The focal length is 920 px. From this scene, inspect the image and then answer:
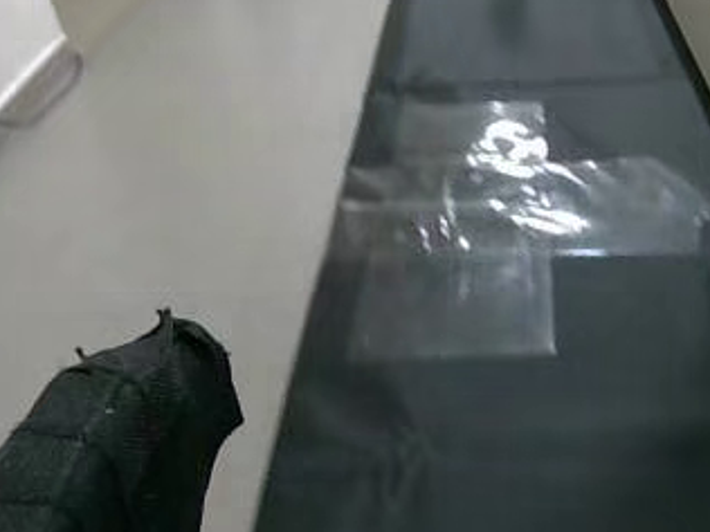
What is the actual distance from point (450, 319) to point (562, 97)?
0.14m

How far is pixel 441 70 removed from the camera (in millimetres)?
394

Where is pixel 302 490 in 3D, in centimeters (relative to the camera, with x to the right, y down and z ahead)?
(-1.2, 5.1, 21.1)

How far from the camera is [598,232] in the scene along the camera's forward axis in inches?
10.96

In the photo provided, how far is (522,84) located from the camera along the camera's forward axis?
37.3 centimetres

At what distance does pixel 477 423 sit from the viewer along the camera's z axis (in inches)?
8.65

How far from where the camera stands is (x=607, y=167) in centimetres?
31.0

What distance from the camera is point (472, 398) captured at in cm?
22.7

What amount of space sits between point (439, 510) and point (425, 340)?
5.9 cm

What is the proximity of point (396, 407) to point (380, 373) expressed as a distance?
0.045 feet

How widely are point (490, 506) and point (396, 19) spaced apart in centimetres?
30.8

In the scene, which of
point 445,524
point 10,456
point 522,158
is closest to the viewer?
point 10,456

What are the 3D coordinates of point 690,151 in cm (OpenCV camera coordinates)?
(11.8, -4.0, 31.2)

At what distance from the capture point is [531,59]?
1.284 ft

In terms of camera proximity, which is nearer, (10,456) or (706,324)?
(10,456)

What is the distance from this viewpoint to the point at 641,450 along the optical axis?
20.5cm

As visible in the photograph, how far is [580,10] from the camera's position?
43.0 cm

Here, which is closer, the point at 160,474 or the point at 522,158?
the point at 160,474

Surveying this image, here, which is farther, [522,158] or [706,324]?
[522,158]

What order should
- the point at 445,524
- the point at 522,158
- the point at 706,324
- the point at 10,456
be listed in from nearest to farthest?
the point at 10,456 < the point at 445,524 < the point at 706,324 < the point at 522,158

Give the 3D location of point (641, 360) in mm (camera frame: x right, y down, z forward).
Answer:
(73, 24, 230)

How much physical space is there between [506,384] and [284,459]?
2.26 inches

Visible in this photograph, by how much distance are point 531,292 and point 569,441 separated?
0.06 metres
